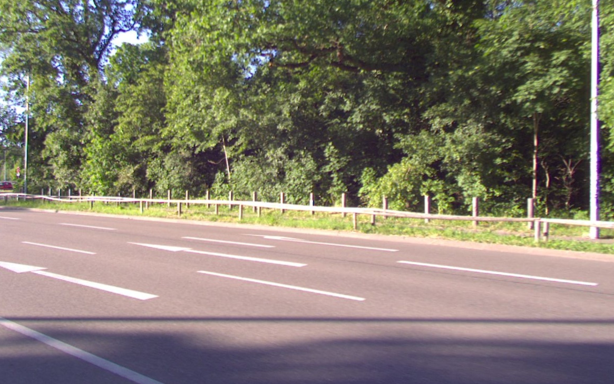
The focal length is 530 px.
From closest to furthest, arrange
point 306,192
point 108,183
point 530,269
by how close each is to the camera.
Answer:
point 530,269 < point 306,192 < point 108,183

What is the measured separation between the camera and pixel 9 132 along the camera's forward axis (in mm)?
39596

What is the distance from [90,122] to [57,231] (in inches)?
925

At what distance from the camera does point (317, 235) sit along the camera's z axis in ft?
50.5

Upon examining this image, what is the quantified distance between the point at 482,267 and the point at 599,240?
257 inches

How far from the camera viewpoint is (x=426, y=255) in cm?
1091

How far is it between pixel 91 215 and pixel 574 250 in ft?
60.1

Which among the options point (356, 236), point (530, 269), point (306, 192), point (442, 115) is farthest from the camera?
point (306, 192)

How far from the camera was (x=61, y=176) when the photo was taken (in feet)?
121

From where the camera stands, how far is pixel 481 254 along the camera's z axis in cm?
1170

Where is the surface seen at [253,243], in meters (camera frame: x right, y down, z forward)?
(-1.26, 1.18, 12.34)

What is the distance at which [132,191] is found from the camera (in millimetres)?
29374

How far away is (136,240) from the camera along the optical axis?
12.2 meters

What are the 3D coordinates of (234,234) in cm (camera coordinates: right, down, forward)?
(-208, 117, 1484)

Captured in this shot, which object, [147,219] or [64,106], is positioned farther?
[64,106]

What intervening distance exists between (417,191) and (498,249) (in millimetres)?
7449

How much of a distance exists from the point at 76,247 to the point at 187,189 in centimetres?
1727

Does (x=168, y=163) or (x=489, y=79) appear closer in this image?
(x=489, y=79)

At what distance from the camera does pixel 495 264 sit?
990cm

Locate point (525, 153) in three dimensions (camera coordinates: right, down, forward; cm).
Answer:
(942, -167, 2405)

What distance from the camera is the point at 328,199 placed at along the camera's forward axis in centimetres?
2239

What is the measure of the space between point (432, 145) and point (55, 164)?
96.0ft

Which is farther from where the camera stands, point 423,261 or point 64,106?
point 64,106
